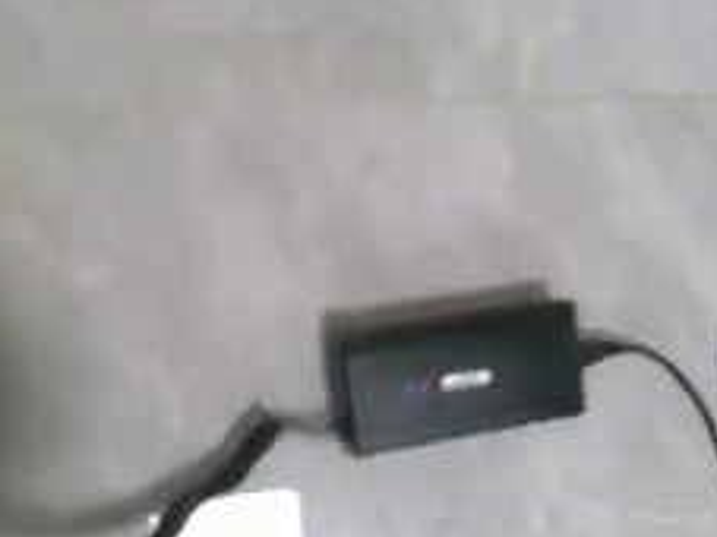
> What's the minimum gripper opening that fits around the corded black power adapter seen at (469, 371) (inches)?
around 3.8 in
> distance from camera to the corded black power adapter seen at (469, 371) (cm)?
around 81.6 cm
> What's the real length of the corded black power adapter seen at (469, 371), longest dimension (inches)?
around 7.9 in
